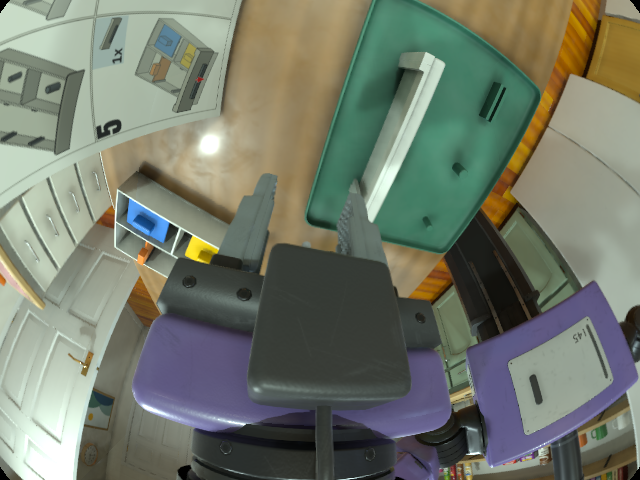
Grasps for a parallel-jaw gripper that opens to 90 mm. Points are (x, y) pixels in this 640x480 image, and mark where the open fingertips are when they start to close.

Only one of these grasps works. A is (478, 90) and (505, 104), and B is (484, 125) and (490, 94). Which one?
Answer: A

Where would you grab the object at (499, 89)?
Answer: [[479, 126], [498, 73]]

